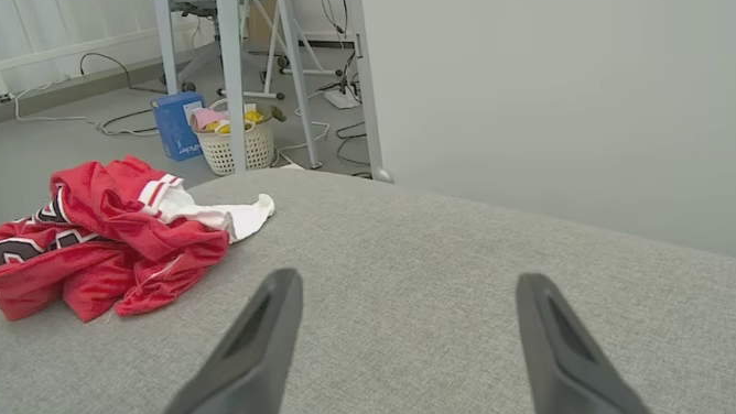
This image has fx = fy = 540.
In this picture, how far from the camera is the point at (565, 0)? about 57.7 centimeters
Please tell me the depth of the point at (125, 240) as seen from the camera. about 37.1 centimeters
How far from the camera would you say the point at (320, 46) is? about 324.7 centimeters
Does the point at (680, 227) or the point at (354, 298) sit farther from the camera? the point at (680, 227)
